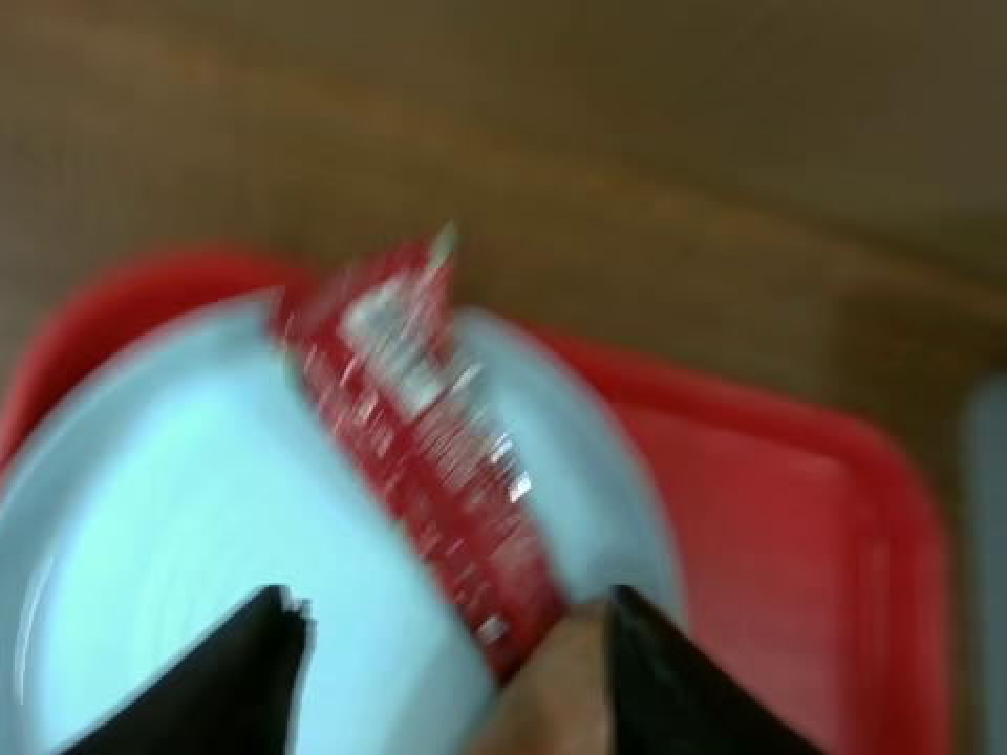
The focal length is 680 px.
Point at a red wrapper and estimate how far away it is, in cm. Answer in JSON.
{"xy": [384, 368], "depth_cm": 17.8}
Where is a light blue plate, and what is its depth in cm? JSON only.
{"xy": [185, 500], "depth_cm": 17.3}
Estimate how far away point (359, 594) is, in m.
0.182
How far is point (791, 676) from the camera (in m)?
0.219
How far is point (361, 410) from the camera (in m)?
0.175
